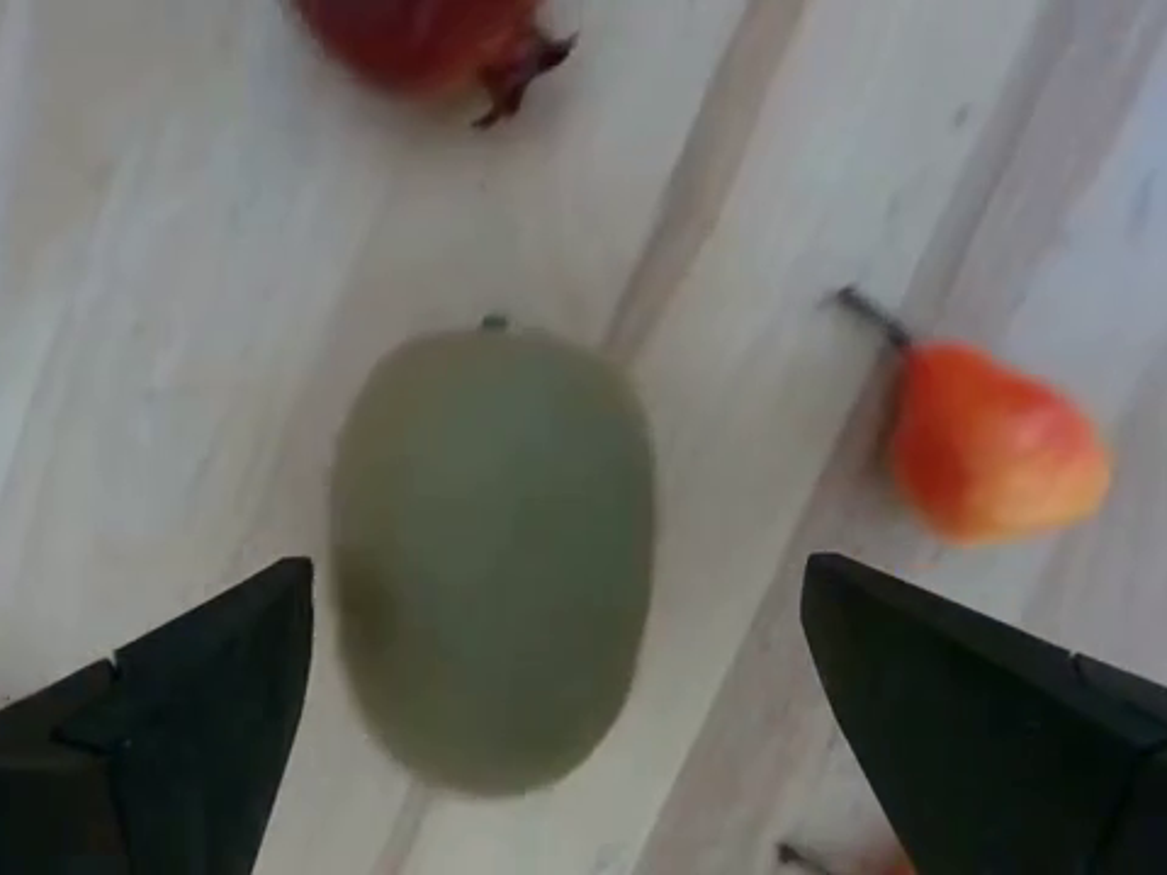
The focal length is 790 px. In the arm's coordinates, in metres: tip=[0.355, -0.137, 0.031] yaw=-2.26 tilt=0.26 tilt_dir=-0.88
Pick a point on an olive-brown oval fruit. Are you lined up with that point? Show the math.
Olive-brown oval fruit: at (494, 557)
Going straight down, the gripper lands at: (555, 582)
Offset right in the picture ≈ -0.009 m
Offset up in the picture ≈ 0.007 m
Picture right, in the arm's axes = (cos(yaw), sin(yaw)) = (cos(-2.26), sin(-2.26)) = (-0.636, -0.772)
Picture up, in the arm's axes = (-sin(yaw), cos(yaw)) = (0.772, -0.636)
Move = offset right · picture right + offset up · picture up = -0.009 · (-0.636, -0.772) + 0.007 · (0.772, -0.636) = (0.011, 0.002) m
New position = tip + move = (0.355, -0.137) + (0.011, 0.002) = (0.366, -0.135) m
Distance to move = √(0.011² + 0.002²) = 0.011 m
Lined up (within 0.02 m)? 0.011 < 0.02, so yes
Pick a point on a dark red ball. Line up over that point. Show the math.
Dark red ball: at (424, 40)
Going straight down, the gripper lands at: (555, 582)
Offset right in the picture ≈ -0.018 m
Offset up in the picture ≈ 0.073 m
Picture right, in the arm's axes = (cos(yaw), sin(yaw)) = (cos(-2.26), sin(-2.26)) = (-0.636, -0.772)
Picture up, in the arm's axes = (-sin(yaw), cos(yaw)) = (0.772, -0.636)
Move = offset right · picture right + offset up · picture up = -0.018 · (-0.636, -0.772) + 0.073 · (0.772, -0.636) = (0.068, -0.033) m
New position = tip + move = (0.355, -0.137) + (0.068, -0.033) = (0.423, -0.170) m
Distance to move = √(0.068² + (-0.033)²) = 0.076 m
Lined up before moving (within 0.02 m)? 0.076 ≥ 0.02, so no
